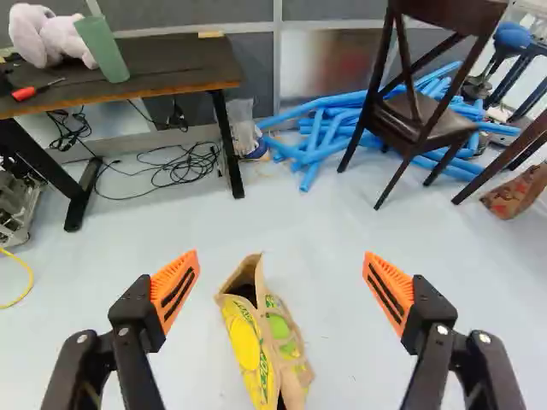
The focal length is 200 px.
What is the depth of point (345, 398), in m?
0.712
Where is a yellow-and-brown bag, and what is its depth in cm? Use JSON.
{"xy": [265, 342], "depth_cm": 56.0}
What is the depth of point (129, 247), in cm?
103.0
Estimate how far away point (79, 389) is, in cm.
7.9
